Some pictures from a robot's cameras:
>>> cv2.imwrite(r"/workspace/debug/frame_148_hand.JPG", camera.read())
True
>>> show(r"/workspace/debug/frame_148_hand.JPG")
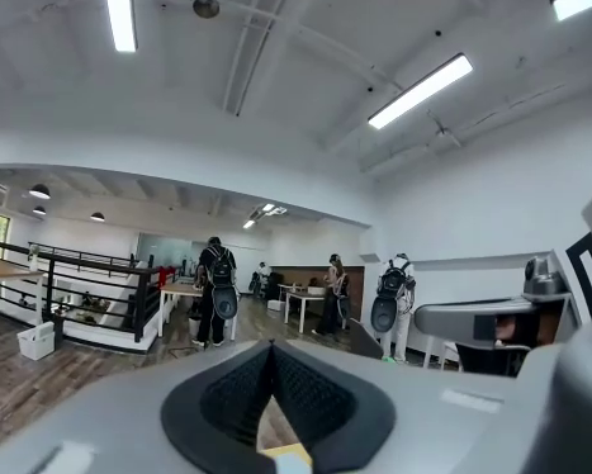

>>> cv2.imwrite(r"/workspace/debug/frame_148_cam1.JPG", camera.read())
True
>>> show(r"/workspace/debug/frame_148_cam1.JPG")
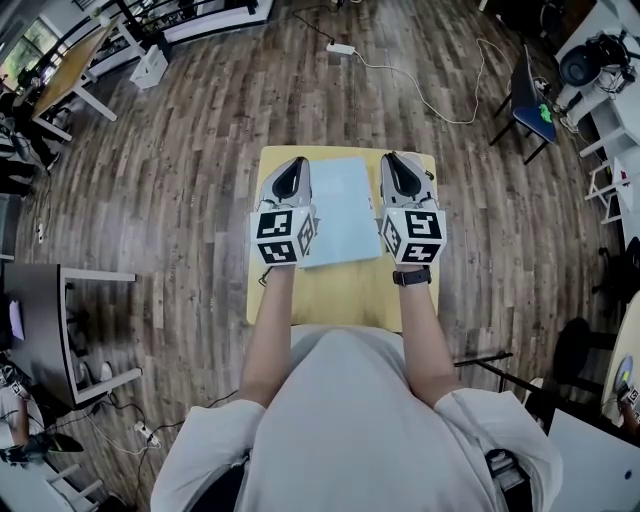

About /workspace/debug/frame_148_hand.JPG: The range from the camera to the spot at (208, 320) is two hundred thirty-two centimetres.
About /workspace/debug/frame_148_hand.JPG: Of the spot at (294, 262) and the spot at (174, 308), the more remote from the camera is the spot at (294, 262).
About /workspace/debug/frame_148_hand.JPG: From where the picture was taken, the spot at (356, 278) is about four hundred thirteen centimetres away.
